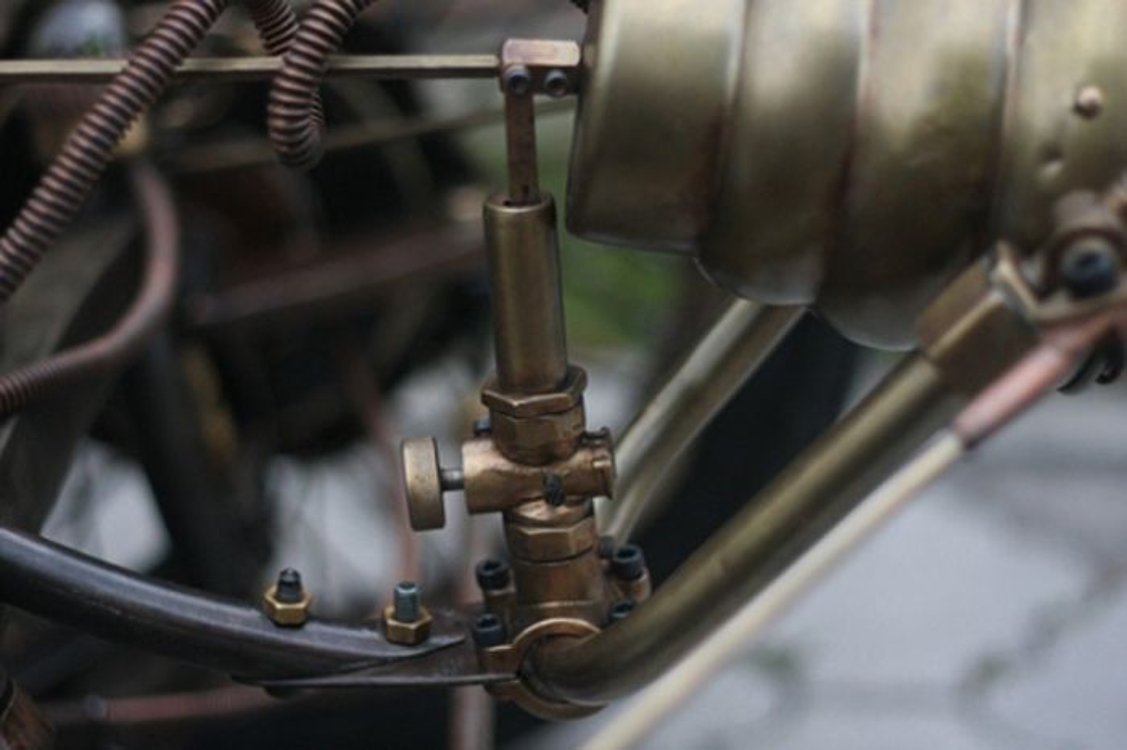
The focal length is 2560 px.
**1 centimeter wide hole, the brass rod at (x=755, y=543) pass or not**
no

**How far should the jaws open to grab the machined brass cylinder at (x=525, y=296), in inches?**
Best guess: 1 inch.

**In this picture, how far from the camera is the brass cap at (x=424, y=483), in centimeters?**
Looks like 88 centimeters.

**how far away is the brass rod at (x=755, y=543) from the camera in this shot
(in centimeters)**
Looks like 82 centimeters.

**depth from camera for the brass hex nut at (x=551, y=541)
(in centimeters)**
About 89 centimeters from the camera.

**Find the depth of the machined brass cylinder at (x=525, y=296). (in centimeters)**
86 centimeters or so.

